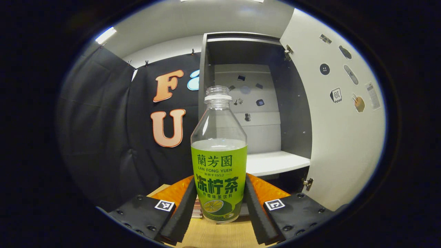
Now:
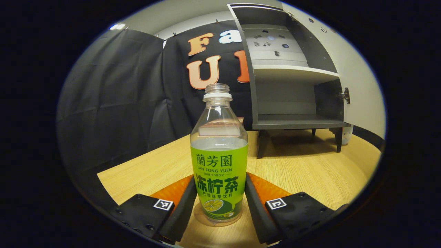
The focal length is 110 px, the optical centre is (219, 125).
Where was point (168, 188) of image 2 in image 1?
on the gripper
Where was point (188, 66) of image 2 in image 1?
[152, 116]
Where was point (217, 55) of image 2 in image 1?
[182, 108]
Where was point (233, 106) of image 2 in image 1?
hidden
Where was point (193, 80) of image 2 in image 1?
[157, 134]
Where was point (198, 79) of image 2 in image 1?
[162, 136]
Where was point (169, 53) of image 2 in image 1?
[136, 90]
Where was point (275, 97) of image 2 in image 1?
hidden
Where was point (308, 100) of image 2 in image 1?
hidden
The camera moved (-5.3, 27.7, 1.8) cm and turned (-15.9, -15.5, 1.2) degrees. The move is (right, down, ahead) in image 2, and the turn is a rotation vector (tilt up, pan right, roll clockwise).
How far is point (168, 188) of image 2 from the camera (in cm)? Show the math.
Match in image 1: it moves with the camera, so can't triangulate
Depth: about 9.3 cm
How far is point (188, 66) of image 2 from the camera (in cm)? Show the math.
Match in image 1: (152, 116)
Lens distortion: too large to triangulate
Depth: about 79.0 cm
